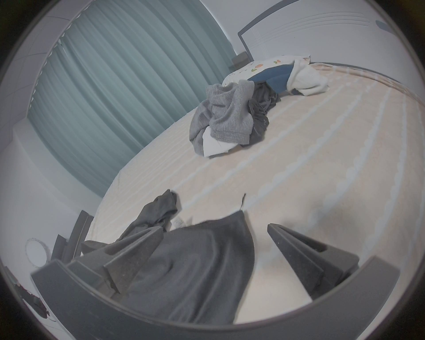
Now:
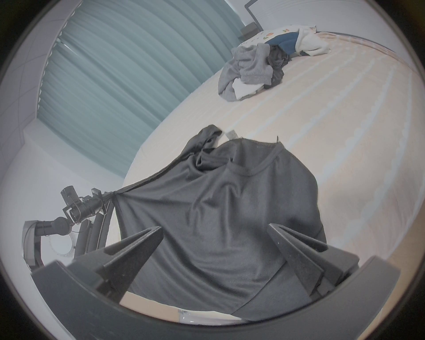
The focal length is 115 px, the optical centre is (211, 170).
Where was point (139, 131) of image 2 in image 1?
[121, 154]
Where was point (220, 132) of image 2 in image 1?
[174, 211]
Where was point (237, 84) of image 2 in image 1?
[207, 137]
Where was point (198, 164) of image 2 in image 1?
hidden
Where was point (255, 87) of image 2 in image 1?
[227, 145]
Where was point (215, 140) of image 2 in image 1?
[169, 220]
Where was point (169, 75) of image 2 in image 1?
[156, 101]
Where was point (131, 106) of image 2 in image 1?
[115, 128]
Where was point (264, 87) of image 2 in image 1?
[240, 146]
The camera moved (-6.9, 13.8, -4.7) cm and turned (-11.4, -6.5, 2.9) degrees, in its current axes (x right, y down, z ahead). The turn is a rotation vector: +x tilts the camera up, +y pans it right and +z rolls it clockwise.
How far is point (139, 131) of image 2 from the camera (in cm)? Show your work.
Same point in image 1: (121, 154)
Lens distortion: too large to triangulate
Estimated depth ~ 154.1 cm
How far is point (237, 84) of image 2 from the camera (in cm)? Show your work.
Same point in image 1: (207, 137)
Lens distortion: too large to triangulate
Estimated depth ~ 31.5 cm
